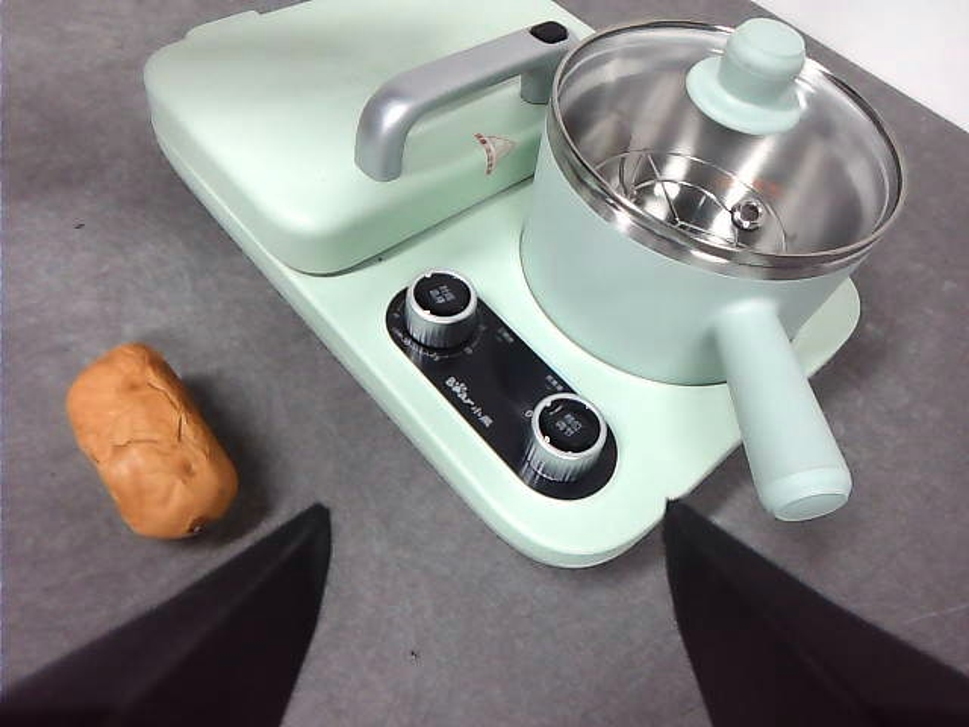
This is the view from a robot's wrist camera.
If this photo were printed on thin paper and held up to a light, would the lid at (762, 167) look to the left or right of the potato when seen from the front?
right

Is the gripper's horizontal pixel coordinate smaller or larger than the potato's, when x is measured from the left edge of the camera image?
larger

Nudging the lid so it sits nearer the image's vertical centre line means moving it which way, right or left?
left

